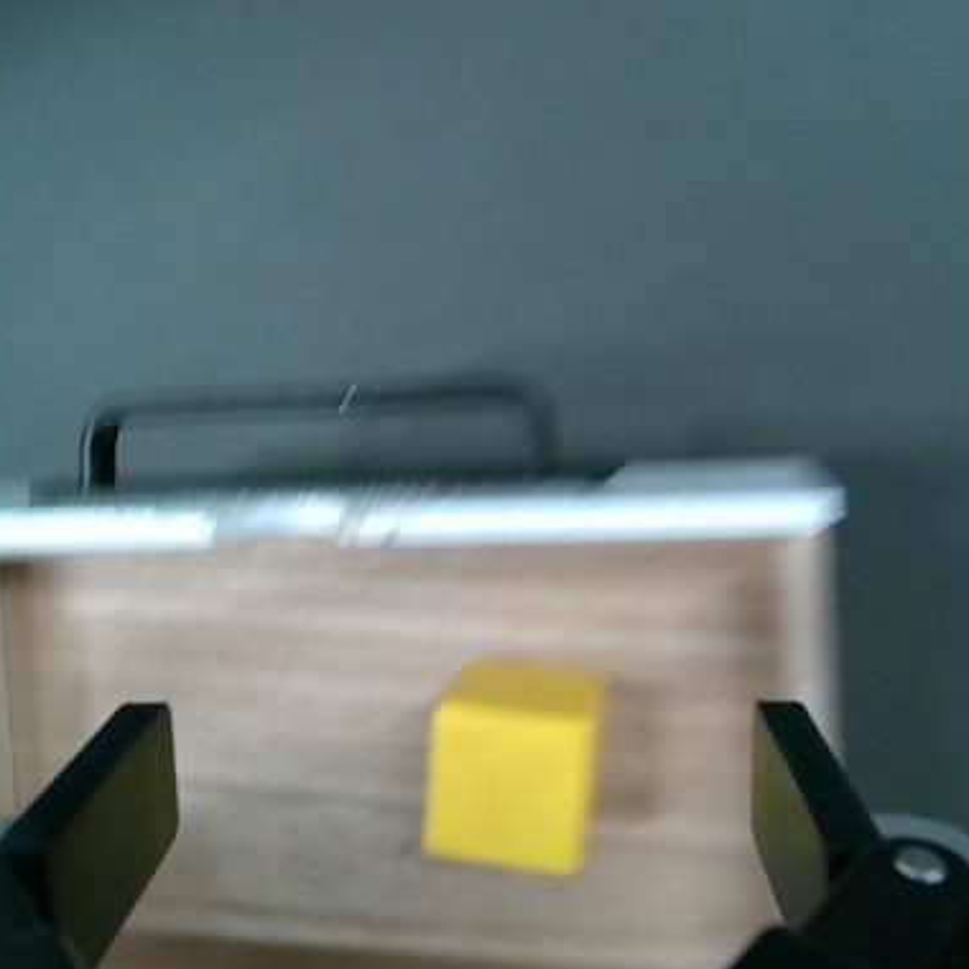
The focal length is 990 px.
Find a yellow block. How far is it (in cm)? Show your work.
Pixel: (516, 728)
Opposite edges: (499, 864), (524, 667)
Apparent size = √((524 − 499)² + (864 − 667)²) = 199 px
Physical size ≈ 6.1 cm
Depth = focal length × physical size / apparent size = 990 × 6.1 / 199 = 30.3 cm
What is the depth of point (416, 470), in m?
0.462
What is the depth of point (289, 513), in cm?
29.1
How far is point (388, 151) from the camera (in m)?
0.453
